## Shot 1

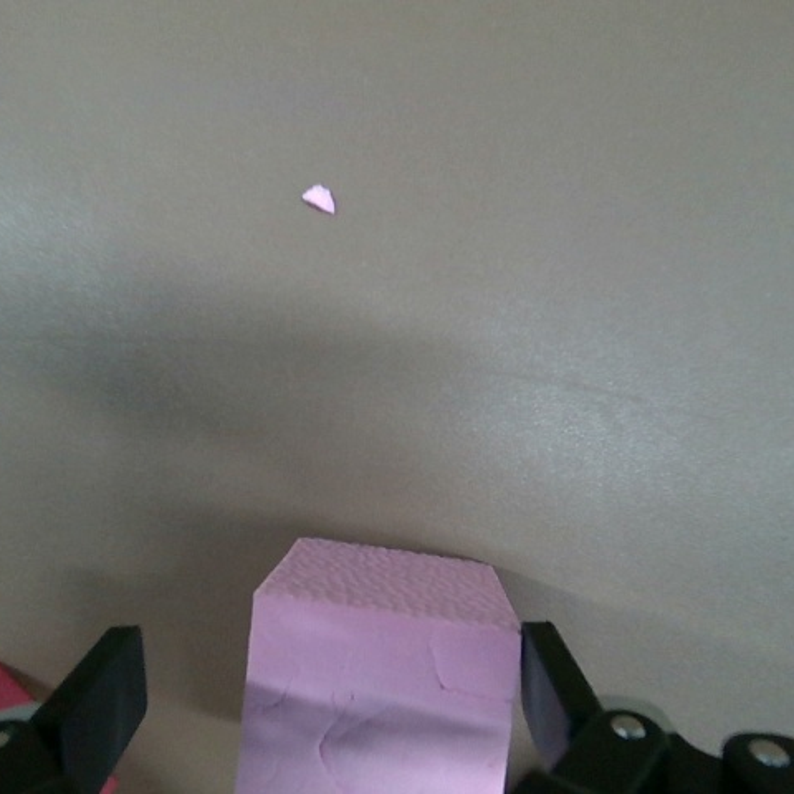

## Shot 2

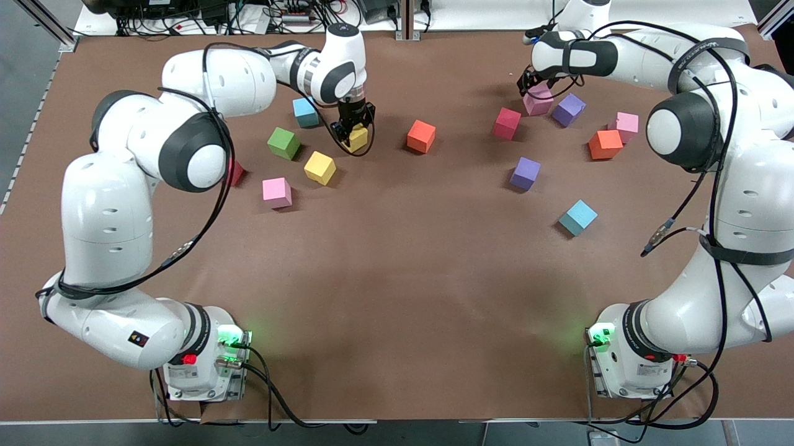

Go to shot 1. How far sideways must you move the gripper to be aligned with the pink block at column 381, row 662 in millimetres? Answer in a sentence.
The off-center distance of the pink block at column 381, row 662 from the gripper centerline is 12 mm right.
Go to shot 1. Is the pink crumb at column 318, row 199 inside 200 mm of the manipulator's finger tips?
yes
